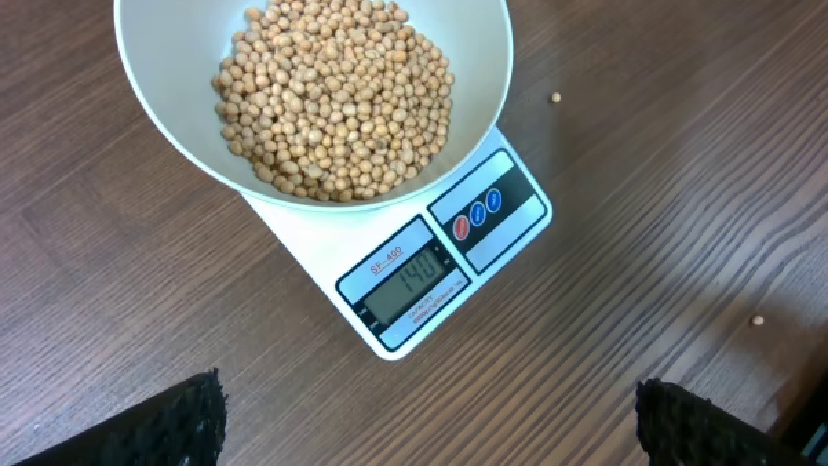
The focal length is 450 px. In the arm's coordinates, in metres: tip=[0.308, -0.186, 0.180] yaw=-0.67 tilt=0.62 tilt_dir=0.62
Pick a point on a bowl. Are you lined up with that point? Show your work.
Bowl: pixel (175, 28)
Going straight down, the gripper lands at: (381, 338)
Gap right in the picture ~ -0.103 m
Gap up in the picture ~ 0.147 m
Picture right, in the arm's axes = (cos(yaw), sin(yaw)) = (cos(-0.67), sin(-0.67)) = (0.784, -0.621)
Picture up, in the arm's axes = (-sin(yaw), cos(yaw)) = (0.621, 0.784)
Move = gap right * picture right + gap up * picture up = -0.103 * (0.784, -0.621) + 0.147 * (0.621, 0.784) = (0.011, 0.179) m
Target = tip + move = (0.308, -0.186) + (0.011, 0.179) = (0.319, -0.007) m
Length of the move = sqrt(0.011**2 + 0.179**2) = 0.179 m
Lined up (within 0.02 m)? 0.179 >= 0.02, so no
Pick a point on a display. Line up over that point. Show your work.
Display: pixel (420, 273)
Going straight down, the gripper lands at: (381, 338)
Gap right in the picture ~ 0.023 m
Gap up in the picture ~ 0.040 m
Picture right, in the arm's axes = (cos(yaw), sin(yaw)) = (cos(-0.67), sin(-0.67)) = (0.784, -0.621)
Picture up, in the arm's axes = (-sin(yaw), cos(yaw)) = (0.621, 0.784)
Move = gap right * picture right + gap up * picture up = 0.023 * (0.784, -0.621) + 0.040 * (0.621, 0.784) = (0.043, 0.017) m
Target = tip + move = (0.308, -0.186) + (0.043, 0.017) = (0.351, -0.169) m
Length of the move = sqrt(0.043**2 + 0.017**2) = 0.046 m
Lined up already (within 0.02 m)? 0.046 >= 0.02, so no
